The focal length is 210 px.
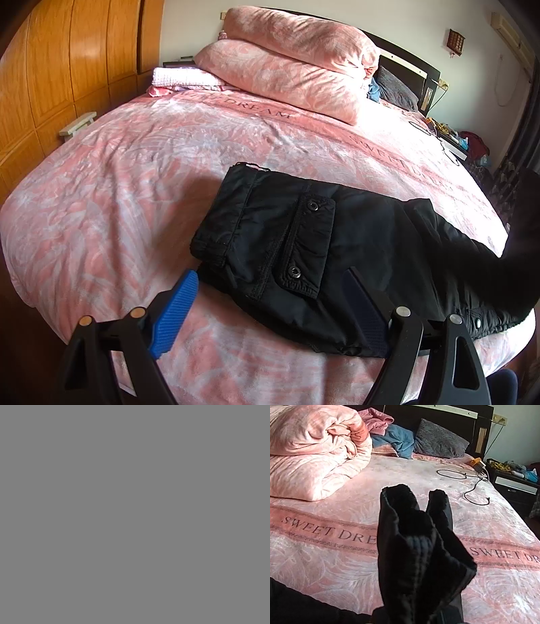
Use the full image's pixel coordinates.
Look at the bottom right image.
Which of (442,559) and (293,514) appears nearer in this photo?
(442,559)

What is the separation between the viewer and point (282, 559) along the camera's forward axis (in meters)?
0.446

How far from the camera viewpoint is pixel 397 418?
1745 millimetres

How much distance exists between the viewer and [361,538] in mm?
571

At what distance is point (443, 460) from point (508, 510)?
72.7 centimetres

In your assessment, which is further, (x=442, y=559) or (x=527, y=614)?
(x=527, y=614)

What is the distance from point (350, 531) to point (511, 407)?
2.000 meters

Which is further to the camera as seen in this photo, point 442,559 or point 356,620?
point 356,620

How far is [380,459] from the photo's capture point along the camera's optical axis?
1361mm

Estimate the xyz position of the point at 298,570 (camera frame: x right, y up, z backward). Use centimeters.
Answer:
(-25.2, -12.5, -42.6)

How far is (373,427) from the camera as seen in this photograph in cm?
148.3

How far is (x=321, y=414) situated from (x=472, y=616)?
0.807 metres

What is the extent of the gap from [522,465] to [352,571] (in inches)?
80.62

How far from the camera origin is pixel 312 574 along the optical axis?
42.5 cm

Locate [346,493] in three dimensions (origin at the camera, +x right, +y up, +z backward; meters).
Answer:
(-0.239, 0.087, -0.824)

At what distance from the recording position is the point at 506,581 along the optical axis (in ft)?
1.596

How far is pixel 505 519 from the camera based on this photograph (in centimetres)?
85.3
